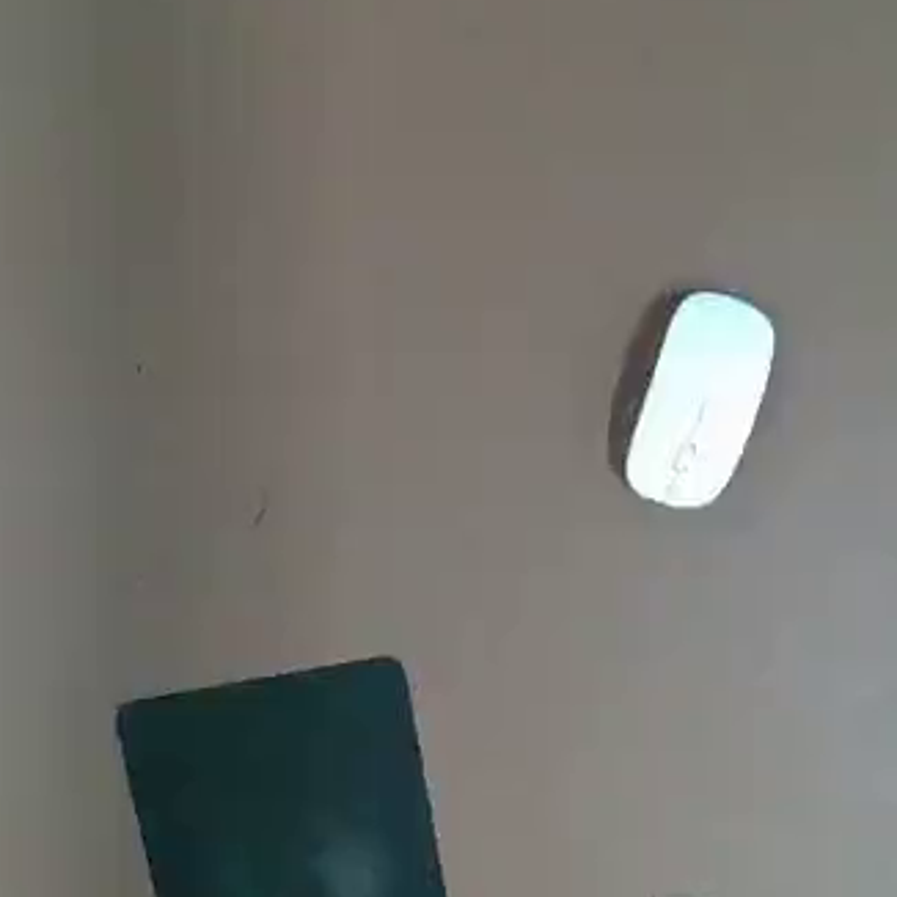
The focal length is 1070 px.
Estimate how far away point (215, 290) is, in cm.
56.5
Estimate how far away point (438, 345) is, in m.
0.569
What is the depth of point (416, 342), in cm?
56.9
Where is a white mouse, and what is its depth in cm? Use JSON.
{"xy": [711, 370], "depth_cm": 55.2}
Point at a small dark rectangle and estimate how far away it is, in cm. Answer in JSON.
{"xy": [282, 807], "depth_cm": 60.3}
